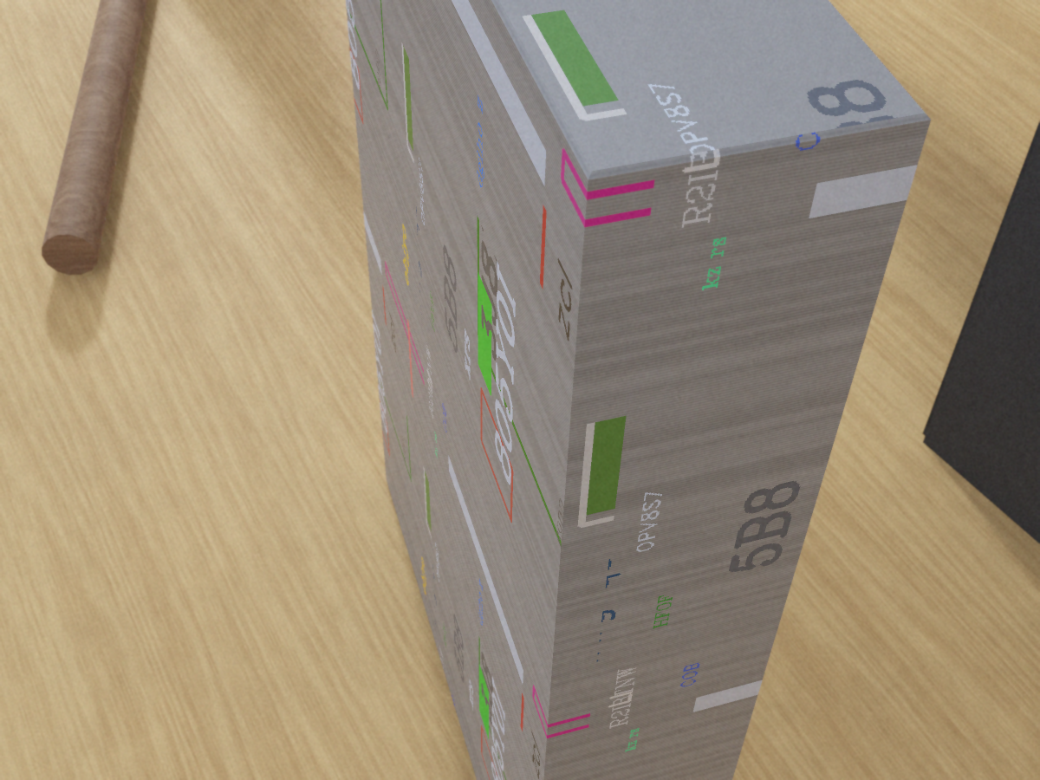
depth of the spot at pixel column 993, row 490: 53.1 centimeters.
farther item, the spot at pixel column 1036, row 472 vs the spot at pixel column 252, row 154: The spot at pixel column 252, row 154.
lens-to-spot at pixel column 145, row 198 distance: 65.4 centimeters.
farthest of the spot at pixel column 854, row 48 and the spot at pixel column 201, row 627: The spot at pixel column 201, row 627.
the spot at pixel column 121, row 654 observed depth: 47.8 centimeters.
